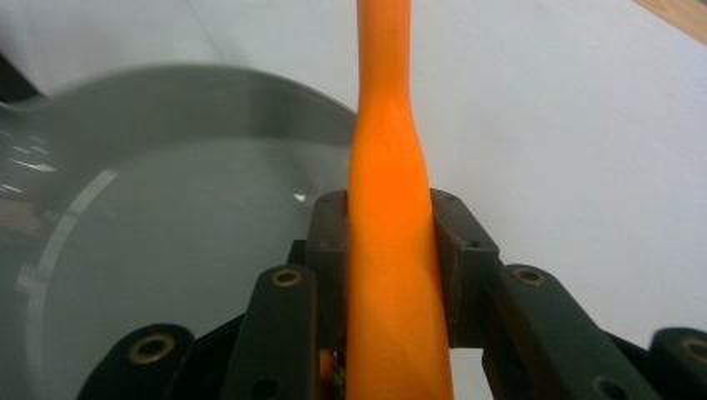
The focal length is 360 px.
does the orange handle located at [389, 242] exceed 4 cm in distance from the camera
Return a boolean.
true
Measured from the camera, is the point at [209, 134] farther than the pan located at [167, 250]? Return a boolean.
true
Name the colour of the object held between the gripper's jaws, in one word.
Orange
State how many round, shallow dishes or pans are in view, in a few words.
Just one.
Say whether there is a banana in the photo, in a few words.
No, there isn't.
